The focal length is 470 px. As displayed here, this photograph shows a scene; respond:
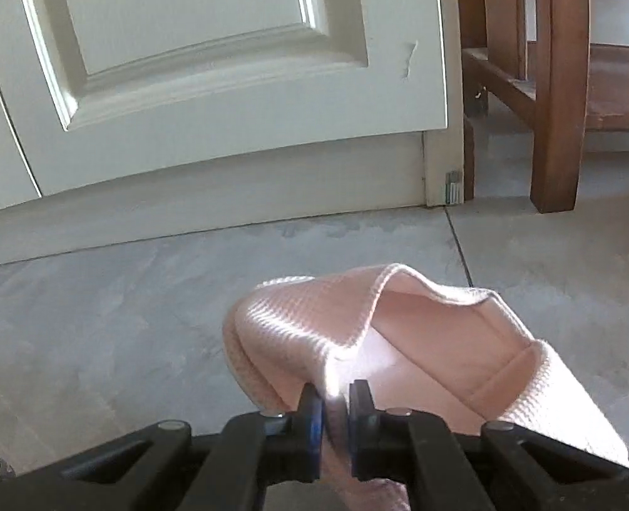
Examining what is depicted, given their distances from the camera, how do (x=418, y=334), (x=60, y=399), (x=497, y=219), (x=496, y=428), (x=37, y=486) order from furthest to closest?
1. (x=497, y=219)
2. (x=60, y=399)
3. (x=418, y=334)
4. (x=496, y=428)
5. (x=37, y=486)

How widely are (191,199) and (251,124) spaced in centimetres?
11.0

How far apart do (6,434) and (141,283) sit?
0.19 m

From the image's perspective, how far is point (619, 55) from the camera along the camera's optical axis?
1.626ft

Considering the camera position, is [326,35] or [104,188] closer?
[326,35]

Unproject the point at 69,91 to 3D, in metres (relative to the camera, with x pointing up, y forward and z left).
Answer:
(0.148, 0.355, 0.219)

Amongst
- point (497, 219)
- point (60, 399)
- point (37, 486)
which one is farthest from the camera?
point (497, 219)

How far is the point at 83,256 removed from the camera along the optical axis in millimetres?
471

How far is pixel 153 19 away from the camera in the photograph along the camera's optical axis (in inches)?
12.42

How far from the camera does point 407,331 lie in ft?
0.58

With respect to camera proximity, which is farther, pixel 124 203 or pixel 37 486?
pixel 124 203

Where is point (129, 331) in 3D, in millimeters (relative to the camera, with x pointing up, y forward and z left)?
(-61, 360, 154)

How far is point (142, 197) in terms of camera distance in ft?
1.43

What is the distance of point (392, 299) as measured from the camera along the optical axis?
178 millimetres

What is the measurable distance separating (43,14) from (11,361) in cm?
30.9

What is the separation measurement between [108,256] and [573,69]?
475 millimetres

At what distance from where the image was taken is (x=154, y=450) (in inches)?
3.13

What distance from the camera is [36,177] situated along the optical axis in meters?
0.40

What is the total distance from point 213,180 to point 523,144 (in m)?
0.36

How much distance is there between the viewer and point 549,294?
12.22 inches

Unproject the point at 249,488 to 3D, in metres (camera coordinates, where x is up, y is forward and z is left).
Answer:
(-0.038, 0.069, 0.011)

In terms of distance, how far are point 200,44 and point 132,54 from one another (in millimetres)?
59

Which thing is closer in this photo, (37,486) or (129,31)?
(37,486)
